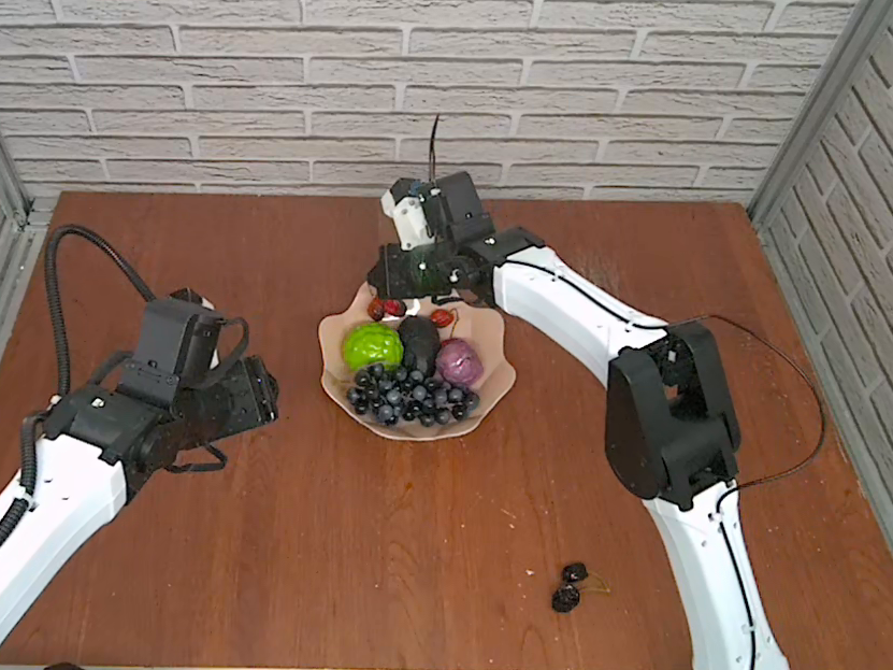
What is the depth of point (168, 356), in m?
0.613
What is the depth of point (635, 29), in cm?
105.5
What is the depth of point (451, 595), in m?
0.861
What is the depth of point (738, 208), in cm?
127.4
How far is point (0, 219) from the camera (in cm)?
124.4
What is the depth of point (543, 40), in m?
1.070
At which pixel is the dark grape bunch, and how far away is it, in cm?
(392, 396), 91.9 cm
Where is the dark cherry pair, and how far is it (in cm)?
(572, 574), 85.7 cm
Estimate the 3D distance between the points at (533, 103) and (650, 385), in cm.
64.0
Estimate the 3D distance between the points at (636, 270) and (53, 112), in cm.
90.4
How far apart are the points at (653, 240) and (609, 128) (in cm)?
20.1
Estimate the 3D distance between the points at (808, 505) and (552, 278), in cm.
49.6
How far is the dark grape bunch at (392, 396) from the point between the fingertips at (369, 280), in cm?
17.9
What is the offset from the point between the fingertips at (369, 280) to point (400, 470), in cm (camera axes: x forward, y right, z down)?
-7.6, 3.7, 23.4
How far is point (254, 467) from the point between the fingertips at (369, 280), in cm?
28.1
